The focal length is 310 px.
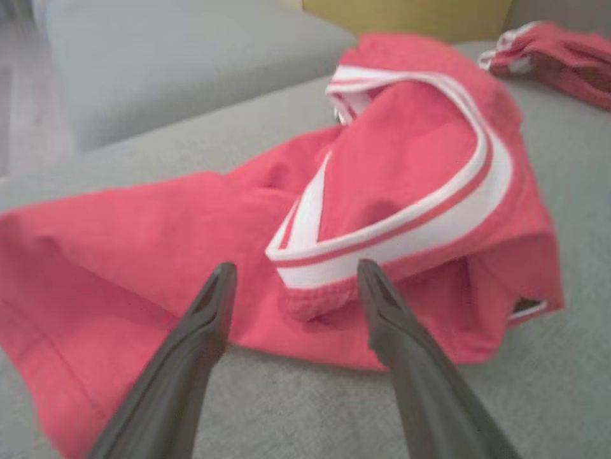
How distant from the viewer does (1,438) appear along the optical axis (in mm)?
113

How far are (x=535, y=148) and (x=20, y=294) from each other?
13.75 inches

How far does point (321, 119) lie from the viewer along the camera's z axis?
0.291 metres

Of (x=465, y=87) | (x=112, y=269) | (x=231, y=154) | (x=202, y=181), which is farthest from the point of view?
(x=231, y=154)

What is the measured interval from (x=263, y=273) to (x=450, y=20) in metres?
0.679

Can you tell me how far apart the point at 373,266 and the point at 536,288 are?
0.225ft

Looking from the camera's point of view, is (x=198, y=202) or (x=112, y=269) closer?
(x=112, y=269)

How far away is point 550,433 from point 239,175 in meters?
0.194

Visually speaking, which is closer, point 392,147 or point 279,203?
point 392,147

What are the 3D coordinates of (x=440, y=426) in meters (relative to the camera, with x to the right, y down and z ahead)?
(0.025, 0.036, 0.055)

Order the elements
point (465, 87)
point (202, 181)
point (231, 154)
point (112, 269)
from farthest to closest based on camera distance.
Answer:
point (231, 154) → point (202, 181) → point (465, 87) → point (112, 269)

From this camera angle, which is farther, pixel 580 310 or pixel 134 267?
pixel 580 310

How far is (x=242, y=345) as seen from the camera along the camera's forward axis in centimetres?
13.1

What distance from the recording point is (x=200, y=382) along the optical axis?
69mm

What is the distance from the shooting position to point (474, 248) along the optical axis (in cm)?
10.6

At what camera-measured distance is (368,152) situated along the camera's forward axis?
129mm

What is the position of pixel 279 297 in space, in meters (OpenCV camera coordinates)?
(-0.012, 0.031, 0.140)

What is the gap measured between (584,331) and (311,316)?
14.2cm

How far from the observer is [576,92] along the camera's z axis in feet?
1.077

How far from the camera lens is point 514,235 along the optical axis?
100mm

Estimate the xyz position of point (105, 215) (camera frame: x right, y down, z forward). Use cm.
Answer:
(-8.5, -0.6, 12.9)

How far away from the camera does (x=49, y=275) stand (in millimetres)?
125

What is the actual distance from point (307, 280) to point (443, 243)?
5.2 centimetres
